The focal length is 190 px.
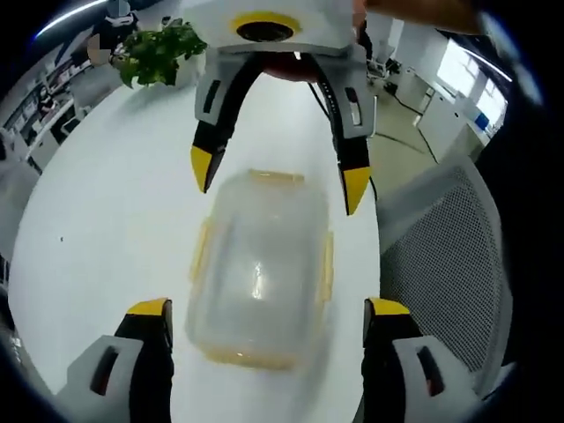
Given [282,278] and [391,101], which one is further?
[391,101]

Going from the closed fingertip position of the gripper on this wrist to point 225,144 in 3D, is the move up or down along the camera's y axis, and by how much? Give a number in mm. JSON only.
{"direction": "up", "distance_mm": 108}

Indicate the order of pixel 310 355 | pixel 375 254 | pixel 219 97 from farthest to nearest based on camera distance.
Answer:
pixel 375 254, pixel 310 355, pixel 219 97

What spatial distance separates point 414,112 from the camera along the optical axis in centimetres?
224.8

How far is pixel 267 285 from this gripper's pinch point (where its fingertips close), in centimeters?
8.7

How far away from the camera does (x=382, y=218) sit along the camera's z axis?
0.892 ft

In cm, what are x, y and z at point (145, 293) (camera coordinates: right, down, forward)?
(-17.1, 10.3, 18.1)

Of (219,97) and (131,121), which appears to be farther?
(131,121)

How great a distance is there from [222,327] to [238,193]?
18.0 centimetres

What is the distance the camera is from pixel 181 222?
23.5 cm

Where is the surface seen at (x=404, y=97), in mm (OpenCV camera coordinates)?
(2198, -2011, 2170)

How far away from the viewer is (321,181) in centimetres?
28.4

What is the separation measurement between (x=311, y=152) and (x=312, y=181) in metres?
0.070

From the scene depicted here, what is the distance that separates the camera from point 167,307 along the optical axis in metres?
0.085

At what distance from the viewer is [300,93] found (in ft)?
1.444

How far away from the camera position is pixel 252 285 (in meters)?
0.204

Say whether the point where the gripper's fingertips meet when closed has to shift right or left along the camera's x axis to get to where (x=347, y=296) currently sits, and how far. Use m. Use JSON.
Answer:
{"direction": "right", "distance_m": 0.089}

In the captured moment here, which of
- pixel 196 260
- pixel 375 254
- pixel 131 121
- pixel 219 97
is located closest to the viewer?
pixel 219 97

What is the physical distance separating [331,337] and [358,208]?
187mm

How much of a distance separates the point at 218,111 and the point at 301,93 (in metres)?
0.433

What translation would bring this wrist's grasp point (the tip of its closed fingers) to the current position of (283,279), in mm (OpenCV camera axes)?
(9, 26, 85)

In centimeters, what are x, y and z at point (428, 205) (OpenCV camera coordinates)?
(21.6, -1.2, 20.1)

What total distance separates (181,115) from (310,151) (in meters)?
0.324

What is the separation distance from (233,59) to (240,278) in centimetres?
21.3

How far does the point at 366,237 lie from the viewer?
24.3 cm

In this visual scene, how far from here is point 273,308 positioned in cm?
19.2
